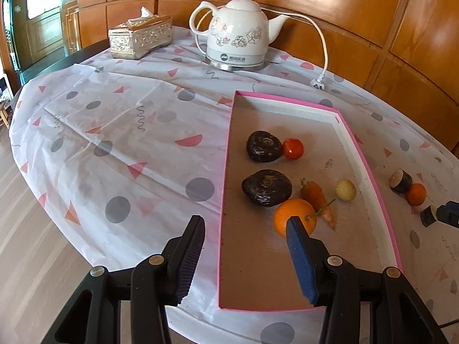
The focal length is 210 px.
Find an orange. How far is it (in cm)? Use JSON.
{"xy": [304, 208], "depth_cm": 17.8}
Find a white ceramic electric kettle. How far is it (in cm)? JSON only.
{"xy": [238, 30], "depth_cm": 37.2}
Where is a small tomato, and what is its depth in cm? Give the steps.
Position in the image: (293, 149)
Edge pixels: (282, 149), (304, 149)
Size in the image = 304 - 282 = 22 px
Real size ≈ 2.9 cm
Depth = focal length · real size / size in the image = 210 · 2.9 / 22 = 27.7 cm
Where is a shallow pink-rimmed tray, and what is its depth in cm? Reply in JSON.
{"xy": [237, 234], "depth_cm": 19.1}
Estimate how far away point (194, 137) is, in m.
0.276
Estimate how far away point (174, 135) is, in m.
0.272
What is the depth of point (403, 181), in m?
0.259
